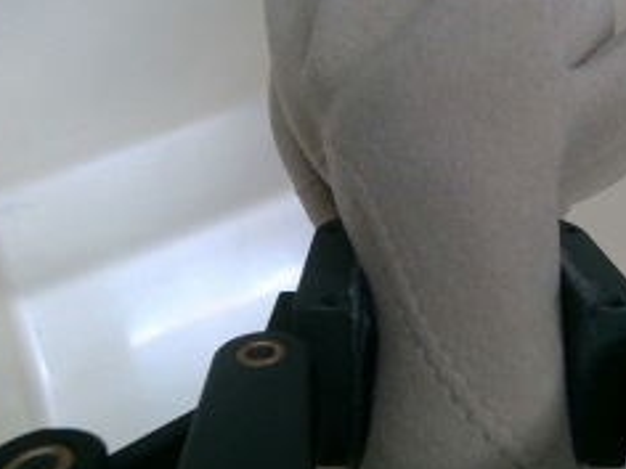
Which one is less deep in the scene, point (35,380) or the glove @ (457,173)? glove @ (457,173)
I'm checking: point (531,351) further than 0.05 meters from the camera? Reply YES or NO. YES.
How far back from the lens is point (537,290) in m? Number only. 0.079
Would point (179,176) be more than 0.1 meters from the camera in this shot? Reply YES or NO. YES.
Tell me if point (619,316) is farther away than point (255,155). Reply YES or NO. NO.
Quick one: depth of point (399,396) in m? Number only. 0.079
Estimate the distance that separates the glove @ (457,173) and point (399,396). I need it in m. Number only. 0.033
